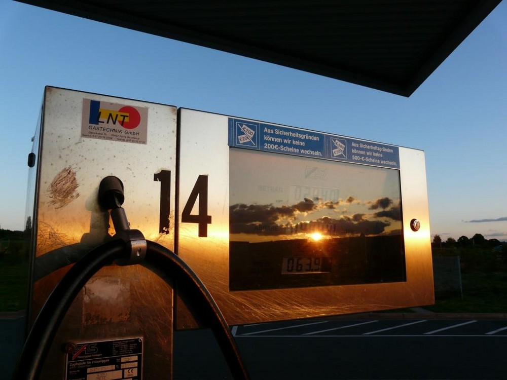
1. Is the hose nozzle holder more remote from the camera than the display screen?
No.
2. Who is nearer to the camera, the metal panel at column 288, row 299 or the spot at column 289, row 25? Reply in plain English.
the metal panel at column 288, row 299
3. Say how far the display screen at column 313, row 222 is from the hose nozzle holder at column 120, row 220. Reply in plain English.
Looks like 1.7 feet.
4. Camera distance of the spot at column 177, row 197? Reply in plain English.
It's roughly 4.4 feet from the lens.
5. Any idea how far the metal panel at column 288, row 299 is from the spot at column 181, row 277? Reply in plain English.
Close to 1.0 feet.
